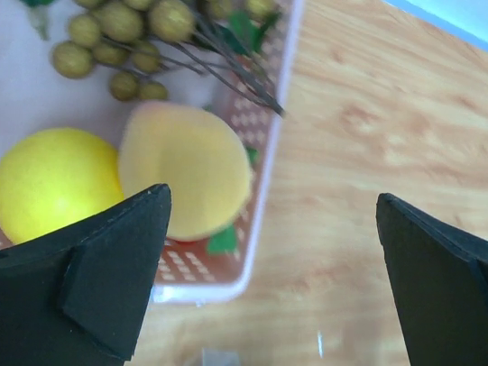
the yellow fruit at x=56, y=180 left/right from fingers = left by 0.121 metres
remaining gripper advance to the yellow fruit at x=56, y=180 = 0.029 metres
